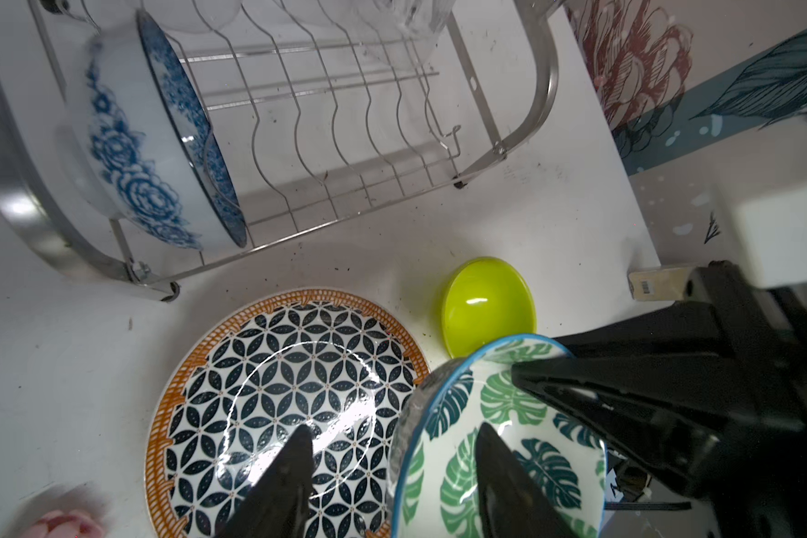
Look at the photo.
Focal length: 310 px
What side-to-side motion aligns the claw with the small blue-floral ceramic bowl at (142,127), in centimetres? left by 10
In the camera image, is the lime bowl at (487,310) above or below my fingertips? Above
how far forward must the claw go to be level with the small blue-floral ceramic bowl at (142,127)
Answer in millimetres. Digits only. 74
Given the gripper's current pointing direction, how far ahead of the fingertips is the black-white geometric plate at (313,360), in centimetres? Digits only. 13
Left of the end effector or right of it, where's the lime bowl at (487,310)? right
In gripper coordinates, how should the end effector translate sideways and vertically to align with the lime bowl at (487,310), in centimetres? right by 10; down by 10
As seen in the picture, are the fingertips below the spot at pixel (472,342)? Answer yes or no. Yes
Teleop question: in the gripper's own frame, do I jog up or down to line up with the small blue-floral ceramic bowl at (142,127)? up
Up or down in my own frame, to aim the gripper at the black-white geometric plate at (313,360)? down
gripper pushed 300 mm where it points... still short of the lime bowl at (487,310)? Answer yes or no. No
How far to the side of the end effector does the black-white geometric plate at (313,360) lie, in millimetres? left by 63
